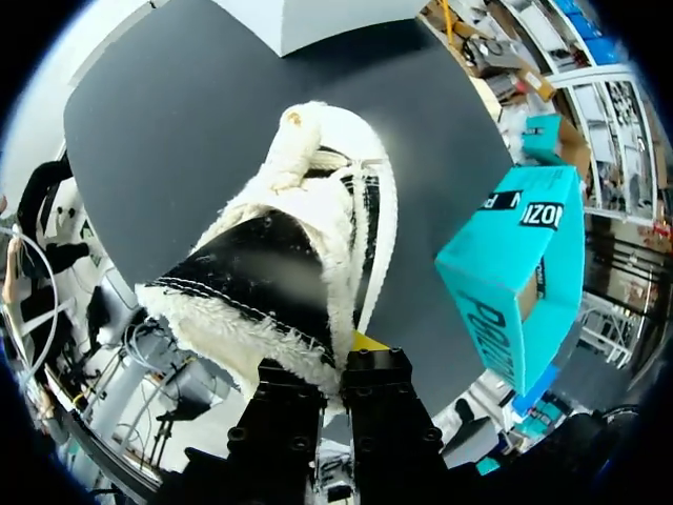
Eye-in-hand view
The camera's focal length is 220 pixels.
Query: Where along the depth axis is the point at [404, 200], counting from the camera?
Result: Looks like 289 millimeters.
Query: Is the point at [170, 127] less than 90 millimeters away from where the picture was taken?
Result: No.
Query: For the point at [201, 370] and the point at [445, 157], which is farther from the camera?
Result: The point at [201, 370].
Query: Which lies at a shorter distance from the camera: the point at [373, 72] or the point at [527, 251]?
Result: The point at [527, 251] sits closer.
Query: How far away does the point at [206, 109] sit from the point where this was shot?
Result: It's roughly 206 millimeters from the lens.
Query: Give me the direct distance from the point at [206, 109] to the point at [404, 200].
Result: About 293 millimeters, straight-line.
